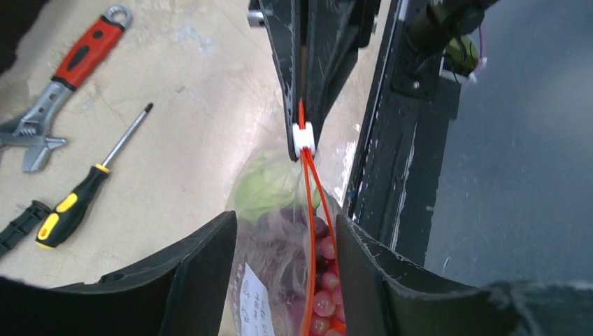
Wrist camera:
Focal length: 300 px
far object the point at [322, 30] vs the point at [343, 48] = the point at [343, 48]
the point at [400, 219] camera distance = 16.2 inches
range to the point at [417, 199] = 16.6 inches
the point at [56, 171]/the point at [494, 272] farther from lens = the point at [494, 272]
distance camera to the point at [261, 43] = 17.4 inches
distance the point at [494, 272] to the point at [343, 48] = 16.2 inches
